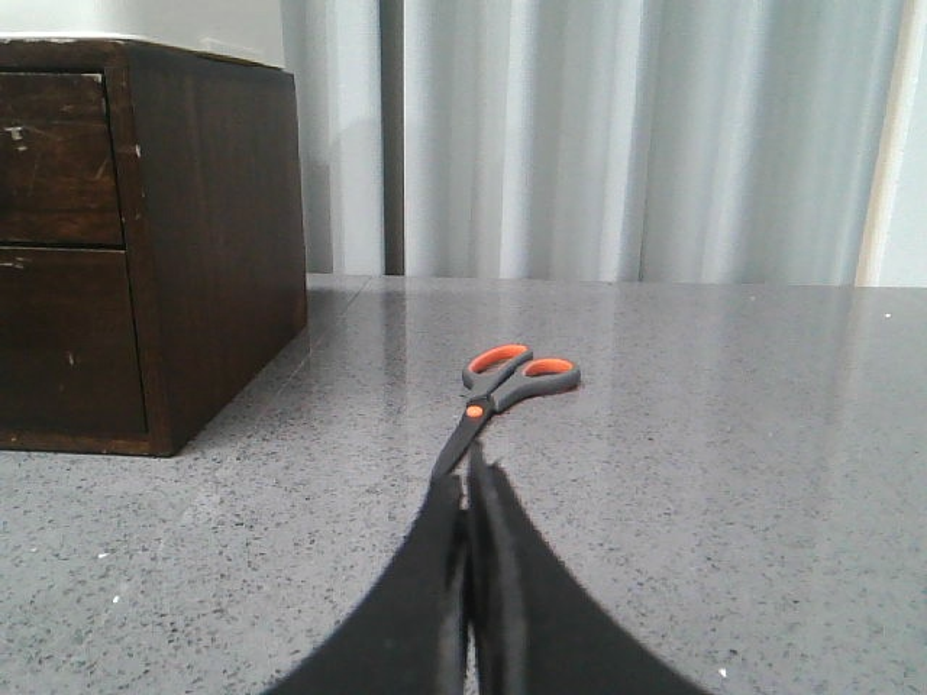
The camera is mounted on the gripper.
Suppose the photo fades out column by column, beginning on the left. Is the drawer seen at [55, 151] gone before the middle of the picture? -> yes
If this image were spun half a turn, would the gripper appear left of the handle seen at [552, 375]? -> no
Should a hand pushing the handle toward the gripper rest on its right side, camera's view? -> yes
